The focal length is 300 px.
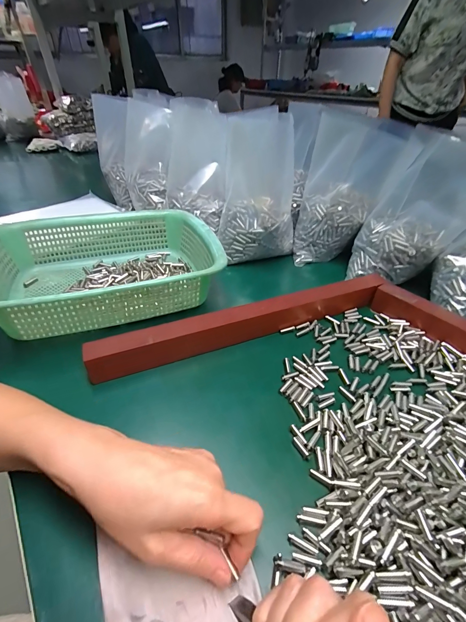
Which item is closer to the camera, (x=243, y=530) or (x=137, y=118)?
(x=243, y=530)

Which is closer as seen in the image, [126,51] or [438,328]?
[438,328]

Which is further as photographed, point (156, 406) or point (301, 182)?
point (301, 182)

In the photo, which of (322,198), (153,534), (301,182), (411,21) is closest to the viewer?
(153,534)

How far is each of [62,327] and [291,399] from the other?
266mm

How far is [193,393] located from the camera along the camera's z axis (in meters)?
0.30

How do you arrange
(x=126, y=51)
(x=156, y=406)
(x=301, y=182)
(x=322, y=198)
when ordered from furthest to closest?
(x=126, y=51), (x=301, y=182), (x=322, y=198), (x=156, y=406)

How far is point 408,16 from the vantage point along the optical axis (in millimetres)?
1059

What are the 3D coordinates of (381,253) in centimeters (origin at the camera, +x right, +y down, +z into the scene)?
(21.9, -8.5, 43.7)

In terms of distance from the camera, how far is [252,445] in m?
0.27

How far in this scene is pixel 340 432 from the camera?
270mm

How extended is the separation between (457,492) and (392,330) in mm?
197

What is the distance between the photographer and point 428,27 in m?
1.06

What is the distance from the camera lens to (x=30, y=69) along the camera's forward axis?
4.770 ft

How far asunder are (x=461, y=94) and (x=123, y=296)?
5.191 ft

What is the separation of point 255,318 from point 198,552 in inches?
8.95

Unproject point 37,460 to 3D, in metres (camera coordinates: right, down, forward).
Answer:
(-0.122, 0.094, 0.185)

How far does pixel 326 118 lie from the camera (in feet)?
1.49

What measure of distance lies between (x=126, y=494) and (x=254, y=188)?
482 millimetres

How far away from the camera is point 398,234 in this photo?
1.394ft

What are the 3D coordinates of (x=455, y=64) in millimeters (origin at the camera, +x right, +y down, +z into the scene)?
(821, -910, 1093)

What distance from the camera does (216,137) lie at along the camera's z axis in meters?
0.50

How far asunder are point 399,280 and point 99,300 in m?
0.42
